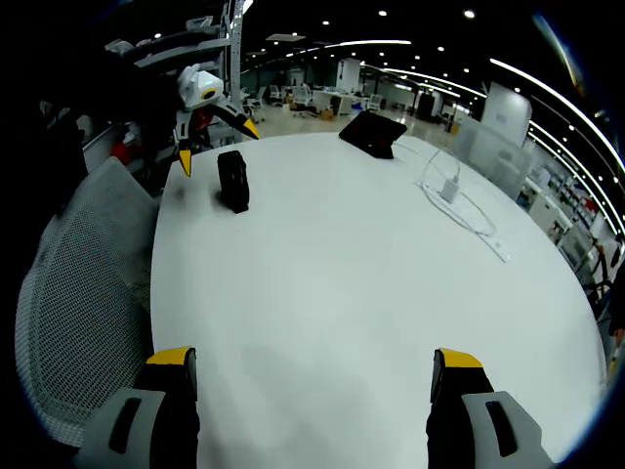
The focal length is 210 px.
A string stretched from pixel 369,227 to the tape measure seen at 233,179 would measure 227 mm.
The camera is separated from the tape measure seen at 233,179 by 301 mm.
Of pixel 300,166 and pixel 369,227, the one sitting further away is pixel 300,166.
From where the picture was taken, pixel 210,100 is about 262 mm away.
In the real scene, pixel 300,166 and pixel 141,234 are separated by 349 mm, point to point.
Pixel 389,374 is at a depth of 165 mm.
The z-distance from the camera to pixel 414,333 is 195 mm.
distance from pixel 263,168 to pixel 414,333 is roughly 411 mm
